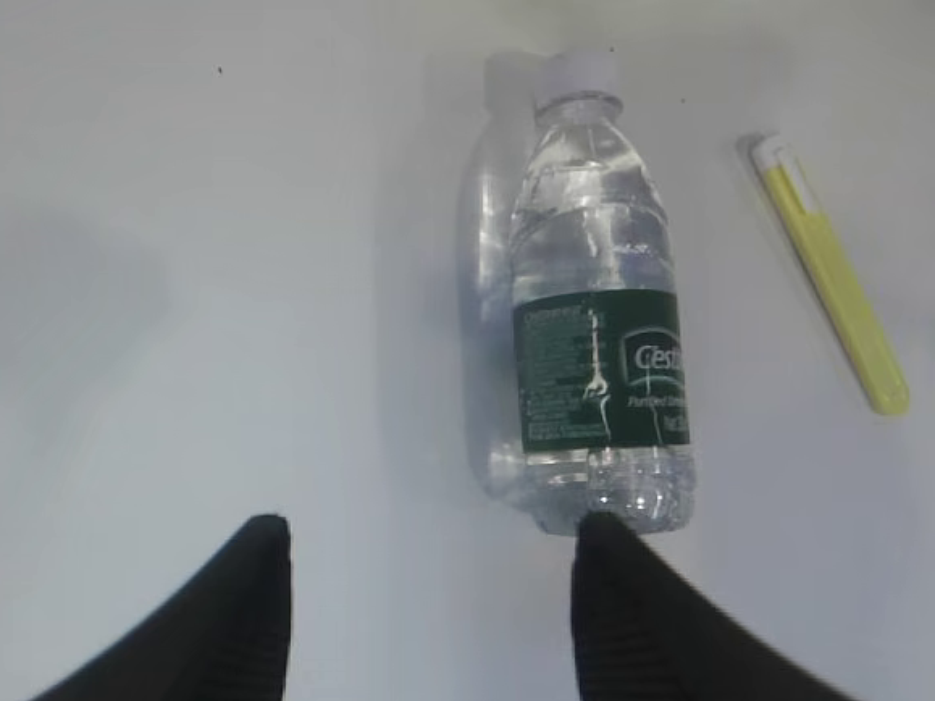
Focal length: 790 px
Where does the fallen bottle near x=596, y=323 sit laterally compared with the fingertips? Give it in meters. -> 0.057 m right
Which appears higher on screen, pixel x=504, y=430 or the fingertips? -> pixel x=504, y=430
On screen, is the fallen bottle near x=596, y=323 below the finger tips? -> no
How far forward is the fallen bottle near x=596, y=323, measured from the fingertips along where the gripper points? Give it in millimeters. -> roughly 154 mm
